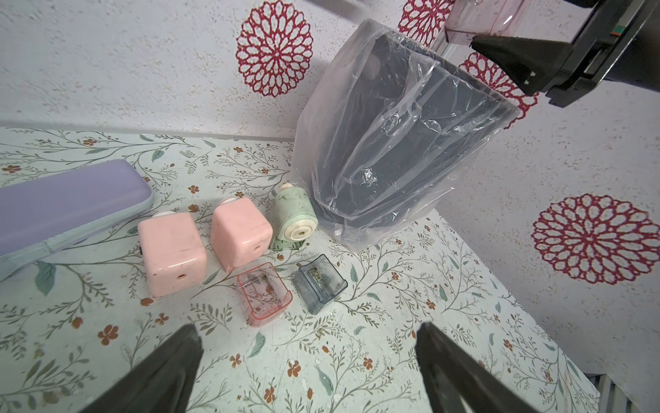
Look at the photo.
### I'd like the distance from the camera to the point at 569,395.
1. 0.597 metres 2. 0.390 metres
2.

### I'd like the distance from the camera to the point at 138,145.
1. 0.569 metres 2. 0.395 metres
2.

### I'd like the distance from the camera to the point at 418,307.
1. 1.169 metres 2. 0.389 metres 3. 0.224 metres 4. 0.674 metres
2.

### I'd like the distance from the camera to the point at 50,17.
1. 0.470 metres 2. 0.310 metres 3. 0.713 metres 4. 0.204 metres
2.

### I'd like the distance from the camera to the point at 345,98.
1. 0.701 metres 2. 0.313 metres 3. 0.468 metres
2.

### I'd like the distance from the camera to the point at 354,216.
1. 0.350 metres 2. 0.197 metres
1.

